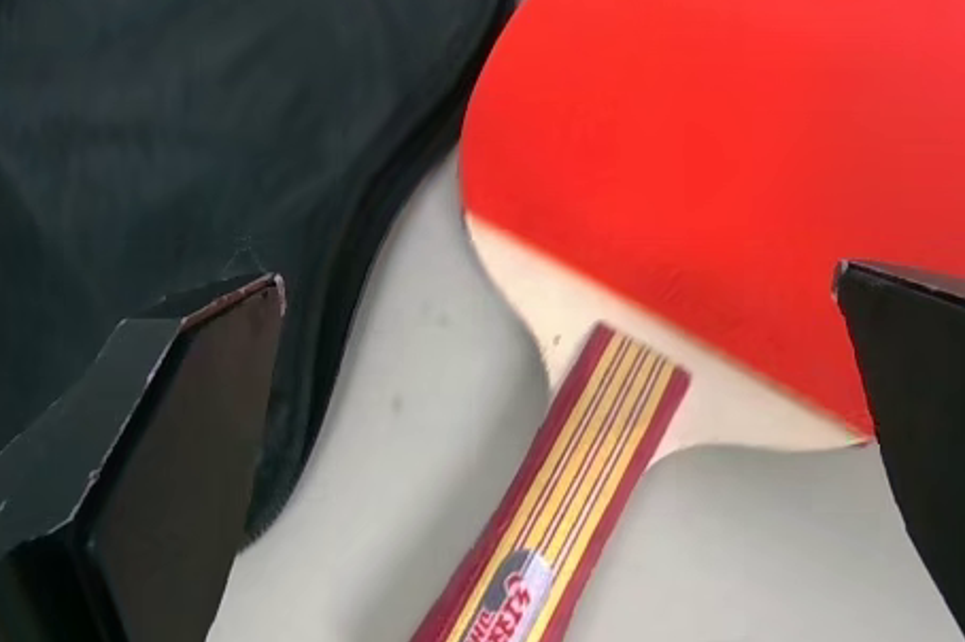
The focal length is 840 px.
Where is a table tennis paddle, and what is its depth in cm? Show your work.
Location: (749, 94)
Endpoints: (469, 105), (821, 448)
Apparent span = sqrt((821 - 469)^2 + (448 - 105)^2) = 491 px
Real span ≈ 12.9 cm
Depth = focal length * real span / apparent span = 840 * 12.9 / 491 = 22.1 cm
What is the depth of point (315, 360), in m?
0.22
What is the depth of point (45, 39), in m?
0.25
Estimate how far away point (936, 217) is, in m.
0.23
